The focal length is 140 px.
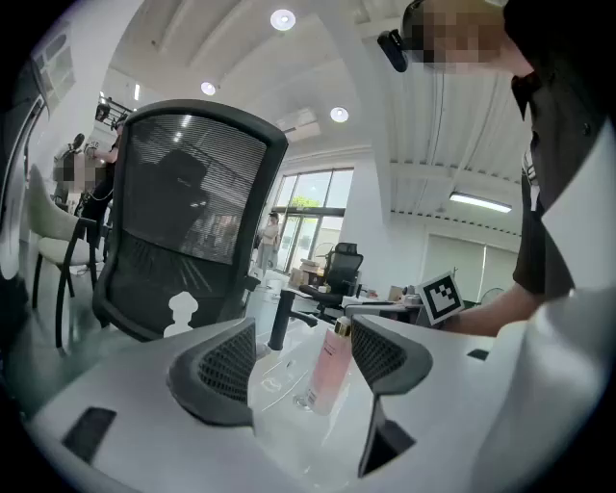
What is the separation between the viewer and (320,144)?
4.74 m

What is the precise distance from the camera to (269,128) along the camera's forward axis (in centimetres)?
23.5

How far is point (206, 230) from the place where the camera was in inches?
11.49

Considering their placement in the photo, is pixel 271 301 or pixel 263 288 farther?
pixel 263 288

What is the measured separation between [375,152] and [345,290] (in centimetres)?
181.7

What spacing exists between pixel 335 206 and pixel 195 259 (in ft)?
15.70

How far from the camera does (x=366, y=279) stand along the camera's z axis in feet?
11.61

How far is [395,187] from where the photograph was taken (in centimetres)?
247.4

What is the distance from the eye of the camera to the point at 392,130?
1.37 m

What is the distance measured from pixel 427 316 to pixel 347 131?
17.978 feet

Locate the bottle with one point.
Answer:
(329,365)

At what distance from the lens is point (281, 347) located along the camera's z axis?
1.162 ft

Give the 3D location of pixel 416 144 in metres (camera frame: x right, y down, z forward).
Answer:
(1.510, -1.375, 1.421)

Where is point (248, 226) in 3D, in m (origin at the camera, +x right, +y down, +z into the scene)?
(-0.122, -0.045, 0.309)

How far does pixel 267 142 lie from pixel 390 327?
32.7 centimetres

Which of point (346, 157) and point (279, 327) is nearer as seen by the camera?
point (279, 327)

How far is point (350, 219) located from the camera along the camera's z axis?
13.398ft

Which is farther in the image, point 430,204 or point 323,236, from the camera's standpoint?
point 323,236
